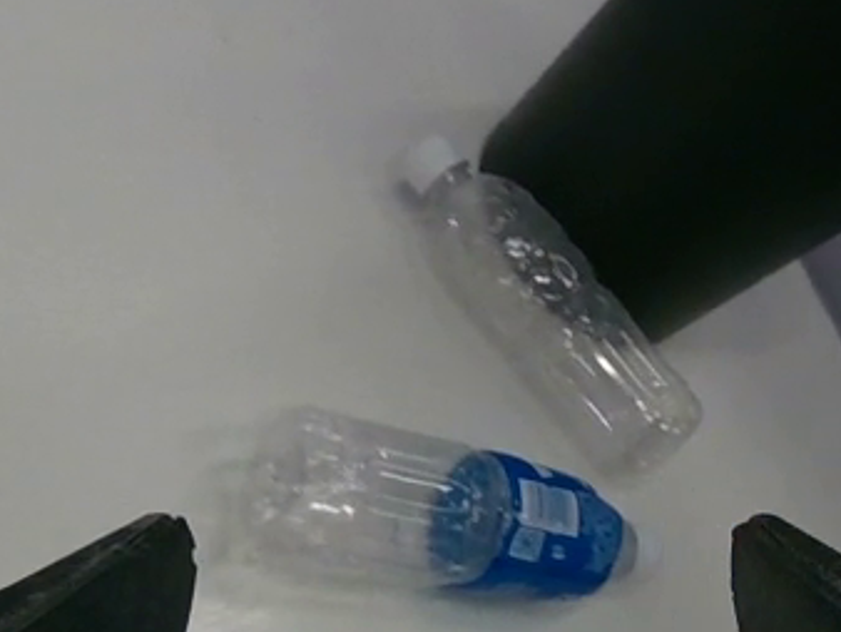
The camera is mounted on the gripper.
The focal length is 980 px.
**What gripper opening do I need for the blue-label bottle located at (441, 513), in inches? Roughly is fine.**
3 in.

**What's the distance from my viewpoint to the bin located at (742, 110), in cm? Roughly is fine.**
46 cm.

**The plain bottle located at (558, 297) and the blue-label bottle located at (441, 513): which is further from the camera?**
The plain bottle.

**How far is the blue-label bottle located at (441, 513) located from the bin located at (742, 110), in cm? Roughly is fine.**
23 cm.

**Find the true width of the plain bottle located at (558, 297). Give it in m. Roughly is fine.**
0.07 m.

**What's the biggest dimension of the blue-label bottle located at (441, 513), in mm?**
190 mm.

